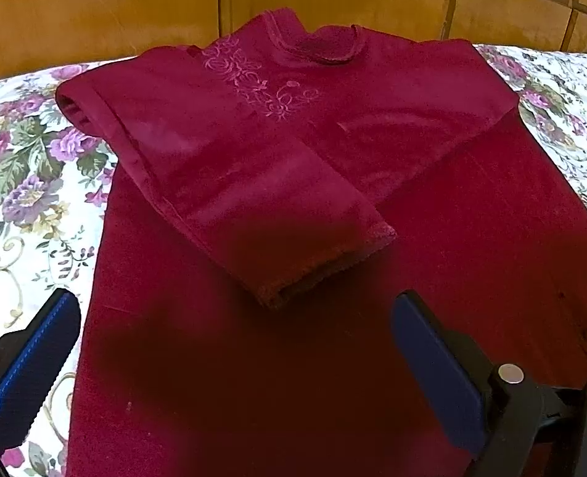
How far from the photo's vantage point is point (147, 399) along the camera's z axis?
163 millimetres

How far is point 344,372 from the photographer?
0.610 ft

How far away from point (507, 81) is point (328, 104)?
36.0 centimetres

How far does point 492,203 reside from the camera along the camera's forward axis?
10.77 inches

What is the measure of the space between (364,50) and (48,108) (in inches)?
14.42

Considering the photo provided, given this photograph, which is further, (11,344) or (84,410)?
(84,410)

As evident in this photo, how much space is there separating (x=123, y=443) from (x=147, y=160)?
0.192 metres

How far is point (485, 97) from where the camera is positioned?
0.350m

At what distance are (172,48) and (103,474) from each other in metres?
0.380

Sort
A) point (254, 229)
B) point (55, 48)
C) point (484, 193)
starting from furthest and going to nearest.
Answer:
1. point (55, 48)
2. point (484, 193)
3. point (254, 229)

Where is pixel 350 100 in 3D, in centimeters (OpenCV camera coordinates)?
(5.5, -12.5, 33.1)

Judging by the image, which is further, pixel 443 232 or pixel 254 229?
pixel 443 232

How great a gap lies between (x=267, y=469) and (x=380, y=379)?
7.2 cm

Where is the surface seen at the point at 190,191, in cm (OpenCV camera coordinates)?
(-6.7, -3.0, 24.1)

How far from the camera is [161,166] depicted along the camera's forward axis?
0.256 m

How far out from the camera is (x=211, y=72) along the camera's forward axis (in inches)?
12.83

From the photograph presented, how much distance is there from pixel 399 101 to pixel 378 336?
237 mm

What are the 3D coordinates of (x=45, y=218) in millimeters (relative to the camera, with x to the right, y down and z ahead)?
(-191, -11, 250)

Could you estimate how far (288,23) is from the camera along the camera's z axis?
1.319ft

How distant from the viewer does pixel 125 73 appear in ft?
0.973

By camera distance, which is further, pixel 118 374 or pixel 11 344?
pixel 118 374

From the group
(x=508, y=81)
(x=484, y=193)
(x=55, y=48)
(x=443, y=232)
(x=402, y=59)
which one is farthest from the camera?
(x=508, y=81)

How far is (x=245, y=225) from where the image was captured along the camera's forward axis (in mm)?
219
